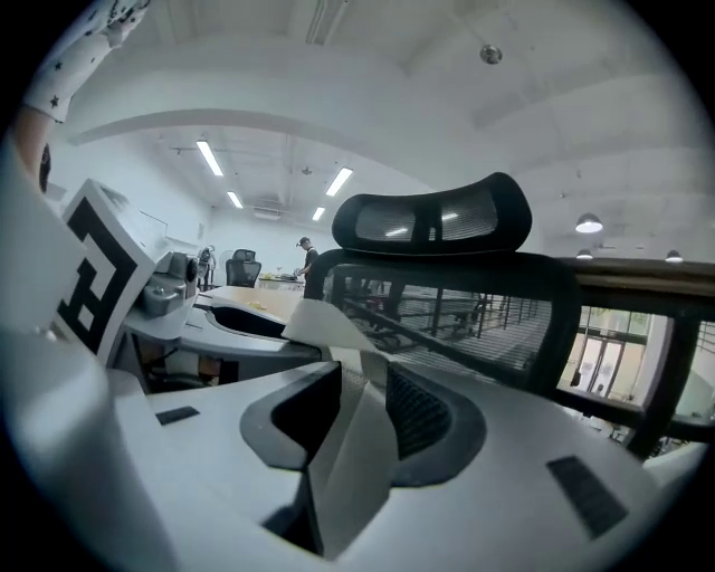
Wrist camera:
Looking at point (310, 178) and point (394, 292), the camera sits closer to point (394, 292).
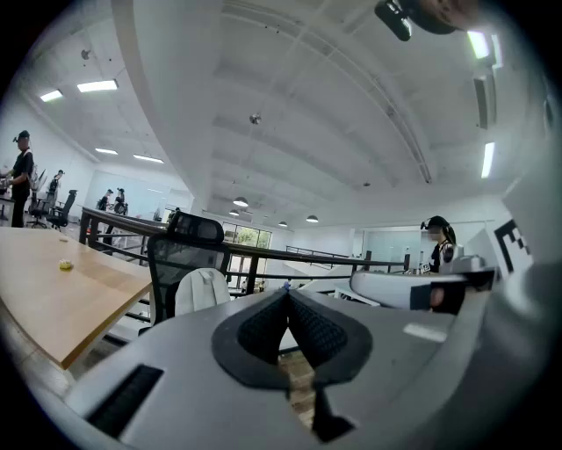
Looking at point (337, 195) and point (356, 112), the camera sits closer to point (356, 112).
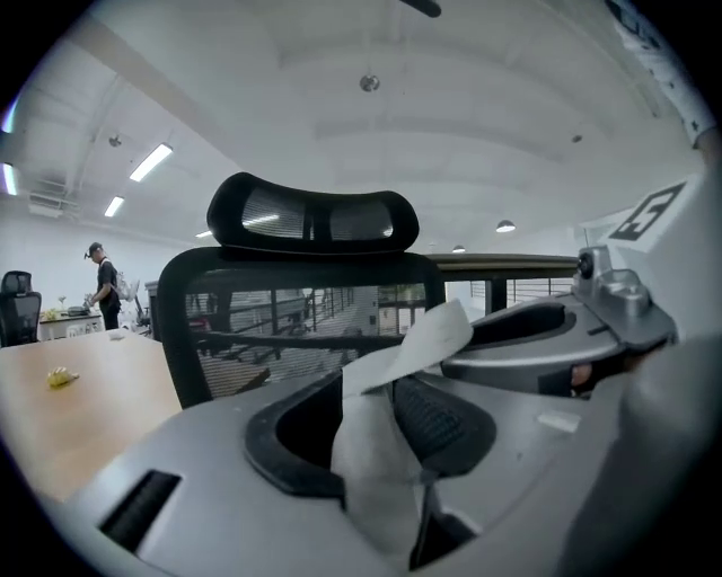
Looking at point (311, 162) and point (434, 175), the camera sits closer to point (311, 162).
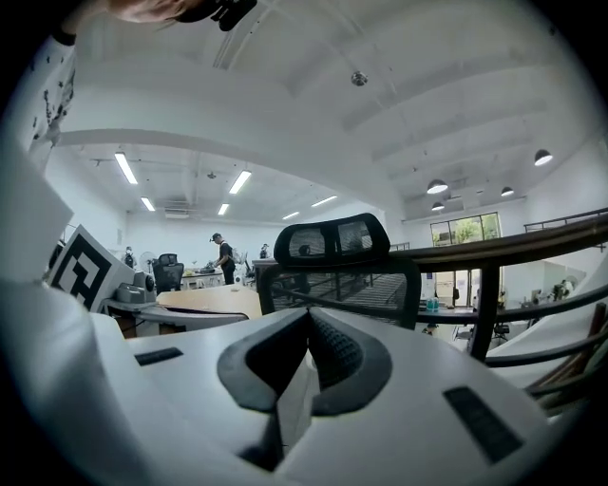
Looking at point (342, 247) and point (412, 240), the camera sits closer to point (342, 247).
